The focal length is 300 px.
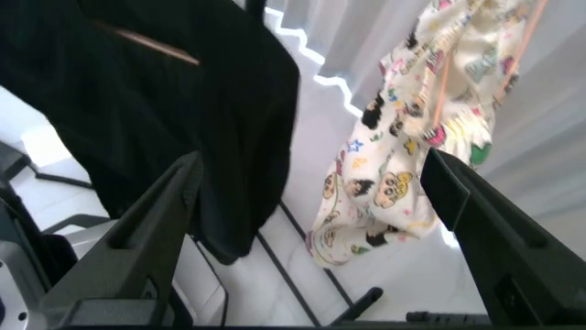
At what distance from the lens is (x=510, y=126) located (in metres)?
1.00

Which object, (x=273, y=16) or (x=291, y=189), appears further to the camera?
(x=273, y=16)

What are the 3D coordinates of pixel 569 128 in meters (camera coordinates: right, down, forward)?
(0.820, -0.108, 0.858)

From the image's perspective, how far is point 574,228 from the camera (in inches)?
38.42

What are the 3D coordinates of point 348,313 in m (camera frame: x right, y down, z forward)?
(0.215, 0.545, 1.091)

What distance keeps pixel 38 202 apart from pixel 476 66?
4.155ft

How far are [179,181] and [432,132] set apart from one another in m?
0.22

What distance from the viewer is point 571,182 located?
0.91m

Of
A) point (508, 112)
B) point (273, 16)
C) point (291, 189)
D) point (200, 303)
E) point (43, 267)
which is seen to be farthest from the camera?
point (273, 16)

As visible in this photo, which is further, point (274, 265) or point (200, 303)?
point (274, 265)

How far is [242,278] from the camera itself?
1.09 meters

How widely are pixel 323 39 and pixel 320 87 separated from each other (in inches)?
10.53

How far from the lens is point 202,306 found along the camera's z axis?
768mm

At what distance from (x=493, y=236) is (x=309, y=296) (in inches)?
44.10

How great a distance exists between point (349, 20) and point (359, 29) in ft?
0.22

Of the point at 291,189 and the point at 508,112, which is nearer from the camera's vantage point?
the point at 508,112

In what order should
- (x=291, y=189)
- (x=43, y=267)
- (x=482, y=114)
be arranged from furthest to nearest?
(x=291, y=189) > (x=43, y=267) > (x=482, y=114)

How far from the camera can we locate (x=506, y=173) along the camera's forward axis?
1085mm

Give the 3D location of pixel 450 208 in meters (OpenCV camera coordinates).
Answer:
(0.064, 0.017, 0.117)

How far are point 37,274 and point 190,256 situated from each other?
1.683ft

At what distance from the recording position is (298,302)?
1.09m

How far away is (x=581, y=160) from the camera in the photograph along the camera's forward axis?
86.6 centimetres

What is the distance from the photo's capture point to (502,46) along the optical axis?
0.888ft
